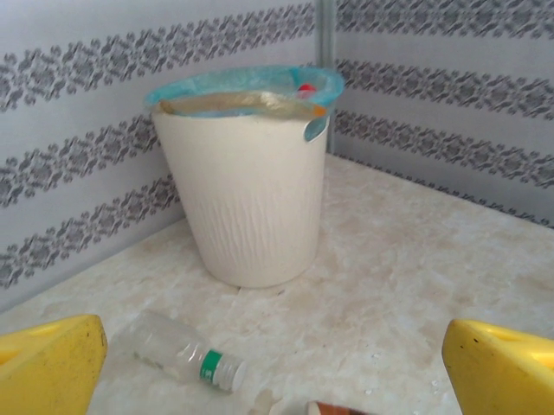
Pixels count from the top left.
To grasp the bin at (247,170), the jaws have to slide left.
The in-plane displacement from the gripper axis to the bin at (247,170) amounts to 0.033 meters to the left and 0.070 meters down.
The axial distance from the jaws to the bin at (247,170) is 0.335 meters.
